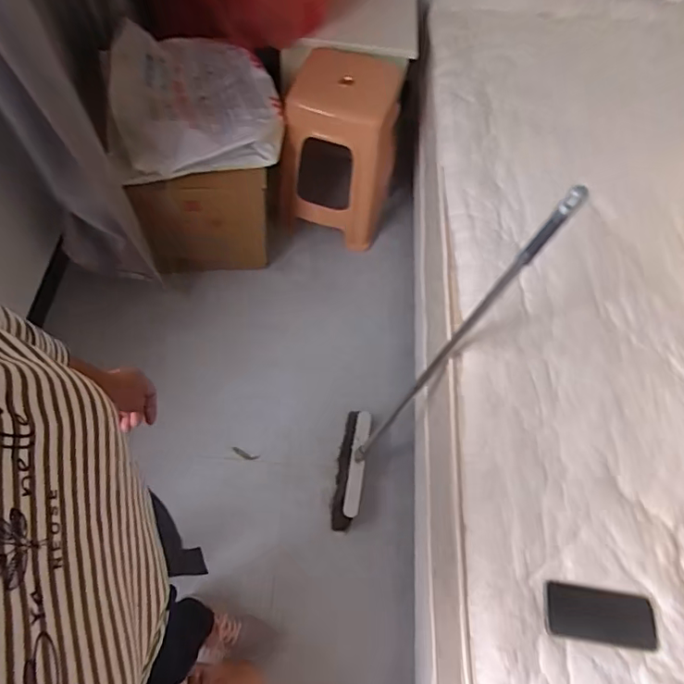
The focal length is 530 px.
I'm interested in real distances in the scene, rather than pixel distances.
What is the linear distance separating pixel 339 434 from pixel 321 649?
1.823ft

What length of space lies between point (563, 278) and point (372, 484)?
0.698m

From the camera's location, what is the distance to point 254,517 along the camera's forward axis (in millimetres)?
1334

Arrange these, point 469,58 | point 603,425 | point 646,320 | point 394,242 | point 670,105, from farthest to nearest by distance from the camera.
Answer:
point 394,242, point 469,58, point 670,105, point 646,320, point 603,425

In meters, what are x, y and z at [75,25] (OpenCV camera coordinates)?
(-0.757, -0.898, 1.481)

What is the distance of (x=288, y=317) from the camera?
5.481 feet

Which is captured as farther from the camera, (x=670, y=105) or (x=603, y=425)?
(x=670, y=105)

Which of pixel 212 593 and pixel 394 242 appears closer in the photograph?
pixel 212 593

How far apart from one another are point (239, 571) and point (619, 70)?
1542mm

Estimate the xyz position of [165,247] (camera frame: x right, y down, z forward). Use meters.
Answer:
(-0.521, -0.278, 1.542)

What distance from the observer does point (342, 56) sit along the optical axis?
1615mm

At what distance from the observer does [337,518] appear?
1.348 metres

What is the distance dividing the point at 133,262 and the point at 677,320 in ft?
4.620

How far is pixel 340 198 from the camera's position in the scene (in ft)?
5.513

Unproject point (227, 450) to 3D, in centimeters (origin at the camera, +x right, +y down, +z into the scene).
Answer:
(-30.9, 29.1, 141.3)

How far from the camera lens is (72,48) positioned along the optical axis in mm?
1492

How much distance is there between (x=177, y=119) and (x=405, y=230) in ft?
2.609

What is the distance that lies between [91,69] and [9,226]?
1.688 ft

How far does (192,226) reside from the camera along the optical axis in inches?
59.30

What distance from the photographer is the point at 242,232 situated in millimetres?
1565

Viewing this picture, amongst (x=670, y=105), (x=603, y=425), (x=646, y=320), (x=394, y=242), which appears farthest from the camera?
(x=394, y=242)

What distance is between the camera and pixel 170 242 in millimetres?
1533

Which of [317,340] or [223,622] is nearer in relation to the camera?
[223,622]
